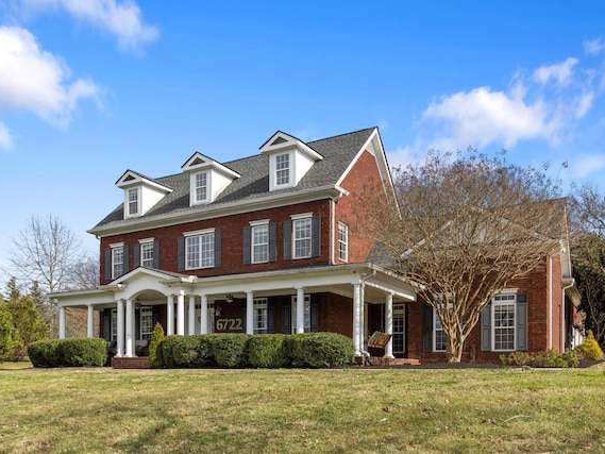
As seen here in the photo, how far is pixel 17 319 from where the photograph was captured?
32746mm

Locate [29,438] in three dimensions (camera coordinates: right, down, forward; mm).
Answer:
(-4581, 3547, 10609)

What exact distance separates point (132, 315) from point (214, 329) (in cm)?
330

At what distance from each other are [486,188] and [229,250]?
1085cm

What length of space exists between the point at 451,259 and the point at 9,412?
12.5 meters

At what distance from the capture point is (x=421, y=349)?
2335 cm

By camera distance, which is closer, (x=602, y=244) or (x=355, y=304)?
(x=355, y=304)

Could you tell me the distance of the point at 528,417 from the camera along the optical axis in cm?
910

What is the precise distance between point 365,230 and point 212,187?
7.52 m

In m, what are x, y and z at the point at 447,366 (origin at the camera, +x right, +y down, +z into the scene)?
(3.68, 3.55, 16.30)

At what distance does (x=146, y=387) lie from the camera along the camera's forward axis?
14.1 metres

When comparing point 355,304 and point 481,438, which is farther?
point 355,304

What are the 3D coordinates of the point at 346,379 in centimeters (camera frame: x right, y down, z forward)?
(93, 325, 1363)

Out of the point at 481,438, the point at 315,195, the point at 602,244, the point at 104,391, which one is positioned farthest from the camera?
the point at 602,244

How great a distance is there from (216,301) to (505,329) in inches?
440

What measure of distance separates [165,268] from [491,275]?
13.5 meters

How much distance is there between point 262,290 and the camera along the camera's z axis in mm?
22775

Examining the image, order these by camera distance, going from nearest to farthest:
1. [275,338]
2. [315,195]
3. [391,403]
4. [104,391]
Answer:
[391,403] → [104,391] → [275,338] → [315,195]

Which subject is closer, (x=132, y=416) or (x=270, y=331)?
(x=132, y=416)

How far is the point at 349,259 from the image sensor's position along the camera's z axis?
24003mm

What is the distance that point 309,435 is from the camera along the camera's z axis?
361 inches

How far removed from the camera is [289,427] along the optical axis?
955 centimetres

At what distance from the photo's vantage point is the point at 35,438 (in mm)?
10572
